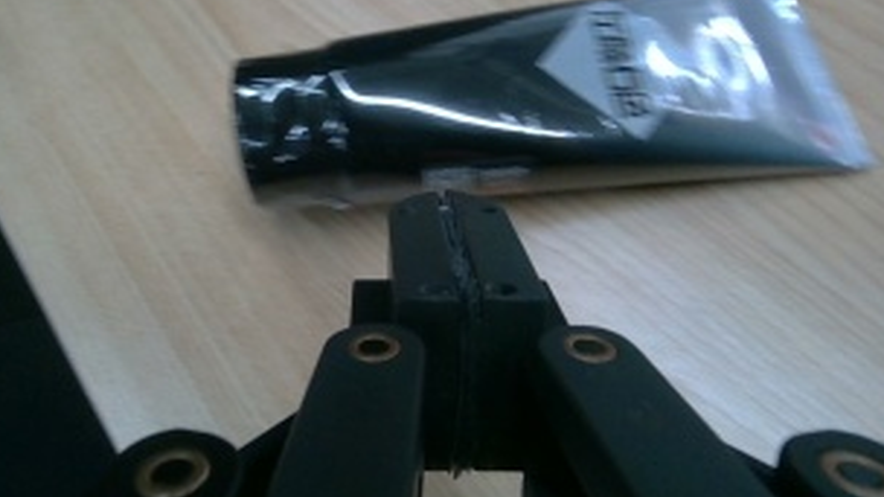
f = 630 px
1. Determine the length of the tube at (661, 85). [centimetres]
14.5
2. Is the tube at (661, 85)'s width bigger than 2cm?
yep
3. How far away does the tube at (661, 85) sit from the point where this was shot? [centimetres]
14.7
